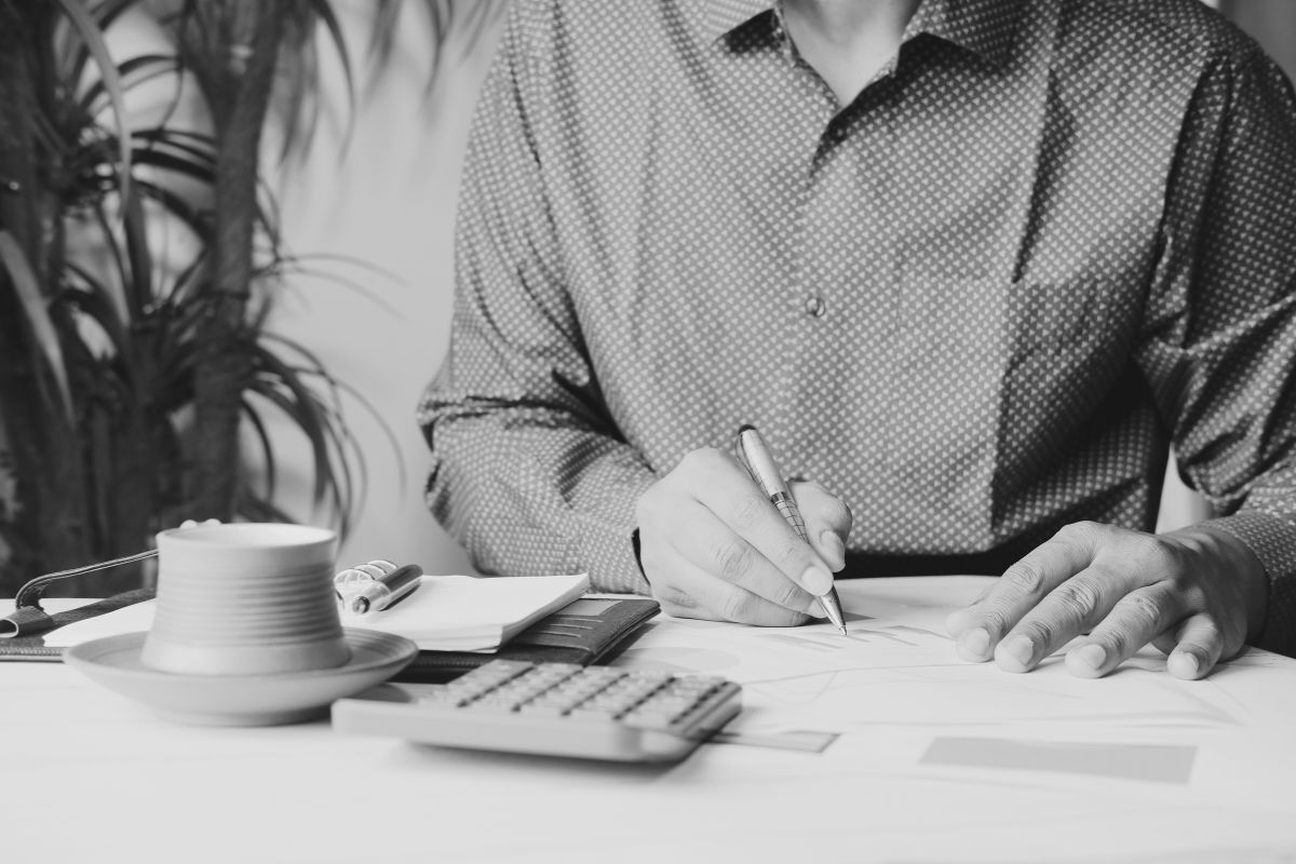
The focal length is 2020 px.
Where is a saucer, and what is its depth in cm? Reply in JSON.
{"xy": [240, 689], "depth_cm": 79.8}
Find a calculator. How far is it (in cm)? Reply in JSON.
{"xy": [550, 710], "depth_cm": 78.2}
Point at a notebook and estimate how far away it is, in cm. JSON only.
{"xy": [409, 619], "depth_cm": 94.1}
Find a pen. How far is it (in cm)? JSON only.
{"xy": [782, 501], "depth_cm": 104.0}
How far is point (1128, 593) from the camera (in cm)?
100.0
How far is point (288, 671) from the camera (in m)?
0.808
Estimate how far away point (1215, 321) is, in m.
1.361
